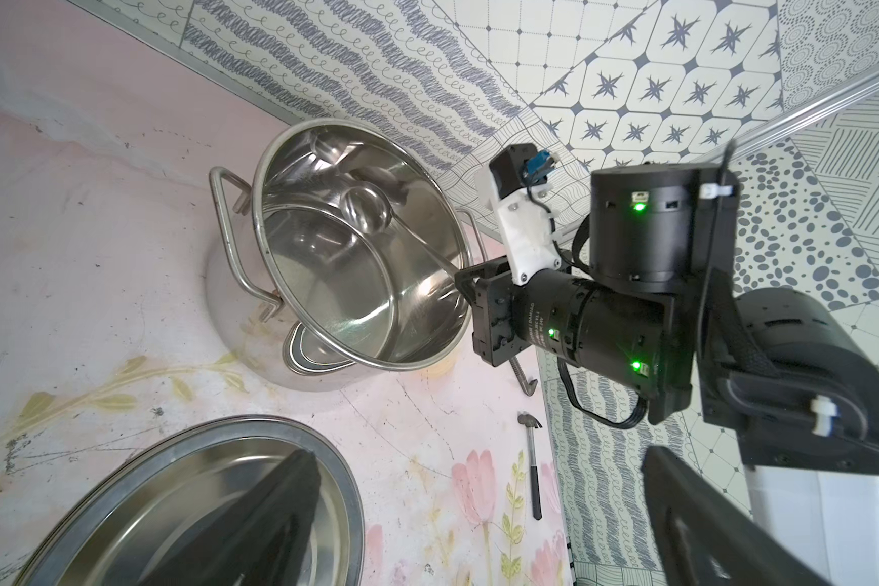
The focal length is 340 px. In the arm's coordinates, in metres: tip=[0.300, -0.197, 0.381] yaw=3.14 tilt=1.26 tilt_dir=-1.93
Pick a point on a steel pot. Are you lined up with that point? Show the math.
Steel pot: at (332, 300)
Spot straight below the gripper: (176, 520)
Gap right in the picture: about 0.075 m
Gap up in the picture: about 0.240 m
Picture right, in the arm's axes = (cos(yaw), sin(yaw)) = (cos(3.14), sin(3.14)) = (-1.000, 0.002)
Picture up, in the arm's axes = (-sin(yaw), cos(yaw)) = (-0.002, -1.000)
Move = gap right * picture right + gap up * picture up = 0.075 * (-1.000, 0.002) + 0.240 * (-0.002, -1.000) = (-0.075, -0.240) m
Target = tip + move = (0.300, -0.197) + (-0.075, -0.240) = (0.225, -0.437) m
Length of the move = sqrt((-0.075)^2 + (-0.240)^2) = 0.251 m
Lined up (within 0.02 m)? 0.251 >= 0.02, so no
